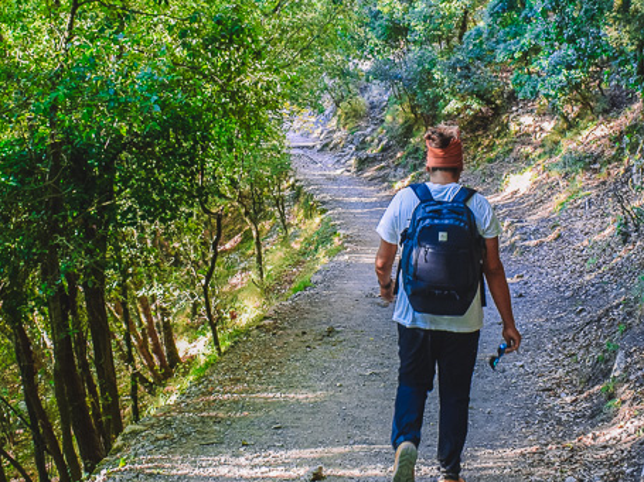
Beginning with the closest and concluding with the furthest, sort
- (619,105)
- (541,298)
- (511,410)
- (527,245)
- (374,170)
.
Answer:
(511,410)
(541,298)
(527,245)
(619,105)
(374,170)

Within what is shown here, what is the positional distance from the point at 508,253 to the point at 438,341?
28.9 ft

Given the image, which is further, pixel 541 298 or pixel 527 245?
pixel 527 245

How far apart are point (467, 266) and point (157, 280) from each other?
25.0 feet

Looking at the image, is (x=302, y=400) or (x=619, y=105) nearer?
(x=302, y=400)

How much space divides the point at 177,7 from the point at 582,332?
635 centimetres

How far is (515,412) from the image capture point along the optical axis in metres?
6.79

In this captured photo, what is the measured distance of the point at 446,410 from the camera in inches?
196

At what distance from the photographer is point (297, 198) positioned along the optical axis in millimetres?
26817

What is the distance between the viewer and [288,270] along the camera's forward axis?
19300 mm

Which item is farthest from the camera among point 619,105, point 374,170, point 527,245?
point 374,170

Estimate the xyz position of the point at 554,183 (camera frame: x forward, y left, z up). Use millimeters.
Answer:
(15827, -4816, 1255)

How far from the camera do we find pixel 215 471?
655 centimetres

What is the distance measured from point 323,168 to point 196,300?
763 inches

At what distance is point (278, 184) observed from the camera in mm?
19172

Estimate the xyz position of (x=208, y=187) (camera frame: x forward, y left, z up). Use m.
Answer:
(10.19, 1.57, 0.75)

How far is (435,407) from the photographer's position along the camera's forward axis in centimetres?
704

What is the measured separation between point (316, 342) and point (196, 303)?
5159mm

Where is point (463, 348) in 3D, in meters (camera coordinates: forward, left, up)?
(4.71, -0.85, -0.64)

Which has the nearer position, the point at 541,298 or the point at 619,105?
the point at 541,298

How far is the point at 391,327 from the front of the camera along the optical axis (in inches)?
410

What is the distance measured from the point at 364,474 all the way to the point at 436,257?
218 cm

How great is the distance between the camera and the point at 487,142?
73.2 feet
